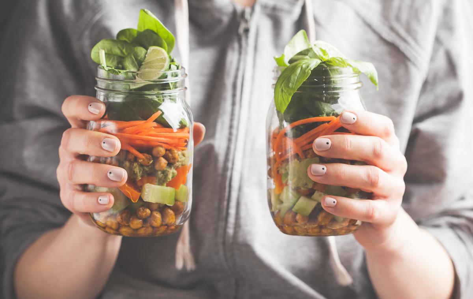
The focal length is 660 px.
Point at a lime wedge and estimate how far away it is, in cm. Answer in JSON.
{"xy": [153, 64], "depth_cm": 50.7}
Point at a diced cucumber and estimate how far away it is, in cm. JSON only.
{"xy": [158, 194], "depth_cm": 50.5}
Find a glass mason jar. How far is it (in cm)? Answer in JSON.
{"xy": [146, 153], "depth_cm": 50.3}
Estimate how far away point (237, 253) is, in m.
0.692
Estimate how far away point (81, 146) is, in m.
0.521
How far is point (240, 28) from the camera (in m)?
0.684
